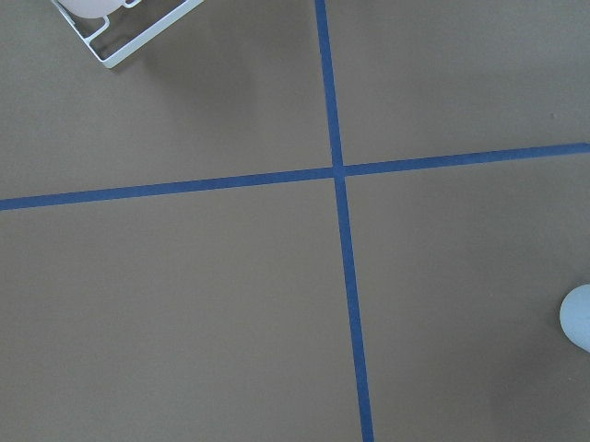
In three-dimensional space, how far apart are the surface at (525, 240) and the surface at (282, 405)? A rough figure will do. Reply in plain English.
The direct distance between the surface at (525, 240) and the surface at (282, 405) works out to 265 mm.
The surface at (525, 240): more than 840 mm from the lens or not? (Y/N)
N
Is the camera more than 300 mm away from the surface at (392, 296)? (Y/N)
Y
Camera distance of the surface at (348, 227)? A rough figure will do. Reply in plain English.
The range from the camera to the surface at (348, 227) is 392 mm.
distance camera the surface at (282, 405)
A rough figure will do. Reply in plain English.
In camera coordinates, the surface at (282, 405) has a depth of 382 mm.
